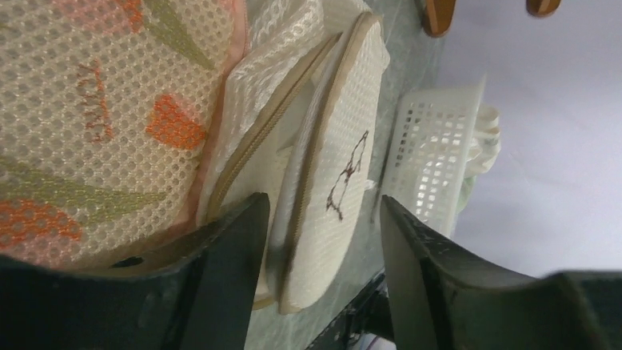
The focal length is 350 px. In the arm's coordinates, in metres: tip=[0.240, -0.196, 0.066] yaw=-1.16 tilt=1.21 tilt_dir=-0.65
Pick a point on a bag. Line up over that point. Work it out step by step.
Bag: at (123, 35)
Spot straight below the gripper: (318, 199)
Error right in the image ~ -0.045 m
Error up in the image ~ 0.069 m
Image right, in the arm's axes = (cos(yaw), sin(yaw)) = (cos(-1.16), sin(-1.16)) = (0.399, -0.917)
Image up, in the arm's axes = (-sin(yaw), cos(yaw)) = (0.917, 0.399)
Move = error right * image right + error up * image up = -0.045 * (0.399, -0.917) + 0.069 * (0.917, 0.399) = (0.045, 0.069) m
Target = tip + move = (0.240, -0.196) + (0.045, 0.069) = (0.285, -0.127) m
Length of the move = sqrt(0.045**2 + 0.069**2) = 0.082 m
Lined up before the move (within 0.02 m)? 0.082 >= 0.02, so no
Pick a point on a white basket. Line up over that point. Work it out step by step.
White basket: at (432, 137)
Spot straight below the gripper: (318, 199)
Error right in the image ~ 0.314 m
Error up in the image ~ -0.076 m, ignoring height (the point only appears above the landing spot because of the viewpoint)
Image right, in the arm's axes = (cos(yaw), sin(yaw)) = (cos(-1.16), sin(-1.16)) = (0.399, -0.917)
Image up, in the arm's axes = (-sin(yaw), cos(yaw)) = (0.917, 0.399)
Move = error right * image right + error up * image up = 0.314 * (0.399, -0.917) + (-0.076) * (0.917, 0.399) = (0.056, -0.318) m
Target = tip + move = (0.240, -0.196) + (0.056, -0.318) = (0.296, -0.514) m
Length of the move = sqrt(0.056**2 + (-0.318)**2) = 0.323 m
Lined up before the move (within 0.02 m)? 0.323 >= 0.02, so no
